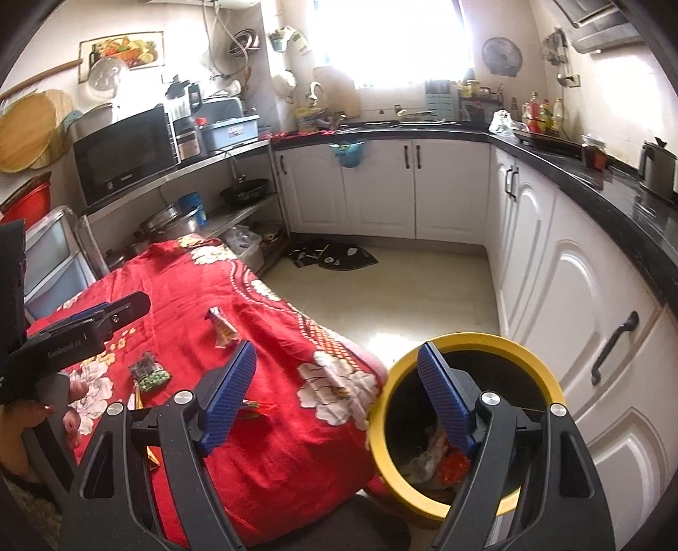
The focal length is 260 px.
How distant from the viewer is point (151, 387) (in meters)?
0.256

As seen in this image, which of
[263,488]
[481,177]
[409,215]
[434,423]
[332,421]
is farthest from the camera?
[409,215]

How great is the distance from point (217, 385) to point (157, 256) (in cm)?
70.4

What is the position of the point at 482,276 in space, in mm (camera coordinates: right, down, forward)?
(780, -10, 1241)

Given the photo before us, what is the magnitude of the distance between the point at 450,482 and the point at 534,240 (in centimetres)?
61.8

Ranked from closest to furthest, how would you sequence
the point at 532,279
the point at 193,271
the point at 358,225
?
the point at 193,271 < the point at 532,279 < the point at 358,225

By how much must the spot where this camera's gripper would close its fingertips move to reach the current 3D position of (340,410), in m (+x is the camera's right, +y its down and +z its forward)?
(0.003, 0.099, 0.112)

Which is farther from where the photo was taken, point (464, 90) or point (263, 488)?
point (464, 90)

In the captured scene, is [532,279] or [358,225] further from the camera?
[358,225]

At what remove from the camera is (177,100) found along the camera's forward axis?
837 millimetres

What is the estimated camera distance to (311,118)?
163.7 centimetres

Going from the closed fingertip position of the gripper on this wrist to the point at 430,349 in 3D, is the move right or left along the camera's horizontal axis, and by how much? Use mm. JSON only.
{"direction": "right", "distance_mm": 39}

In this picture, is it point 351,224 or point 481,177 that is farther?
point 351,224

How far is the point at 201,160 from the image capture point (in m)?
1.010

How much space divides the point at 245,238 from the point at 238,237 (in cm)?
4.3

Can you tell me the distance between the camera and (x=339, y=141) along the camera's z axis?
51.01 inches

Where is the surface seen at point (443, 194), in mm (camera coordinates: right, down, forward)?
(571, -449, 1264)

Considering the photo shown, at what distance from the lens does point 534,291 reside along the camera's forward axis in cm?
52.5

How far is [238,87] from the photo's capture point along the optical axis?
122.0 centimetres

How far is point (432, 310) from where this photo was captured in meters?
1.132

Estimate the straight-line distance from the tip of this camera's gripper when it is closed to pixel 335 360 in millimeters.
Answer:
172

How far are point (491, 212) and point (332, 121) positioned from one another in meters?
1.230

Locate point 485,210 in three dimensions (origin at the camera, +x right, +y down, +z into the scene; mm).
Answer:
(803, -365, 1206)

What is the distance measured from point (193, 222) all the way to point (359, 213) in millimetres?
942

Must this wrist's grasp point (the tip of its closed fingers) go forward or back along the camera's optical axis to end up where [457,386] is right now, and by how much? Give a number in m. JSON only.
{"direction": "back", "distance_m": 0.049}

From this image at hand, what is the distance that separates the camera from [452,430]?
2.80 inches

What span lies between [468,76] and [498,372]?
1843mm
